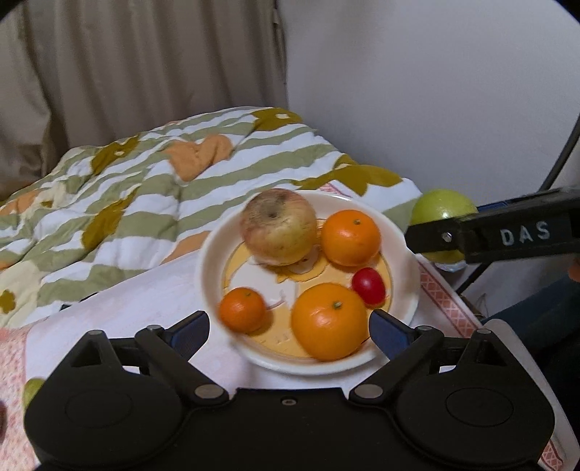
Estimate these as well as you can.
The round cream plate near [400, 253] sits 9.7 in from the camera.
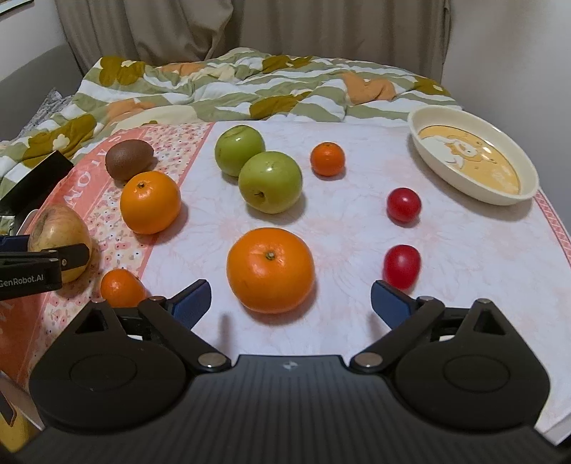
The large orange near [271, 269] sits 6.1 in from the camera.
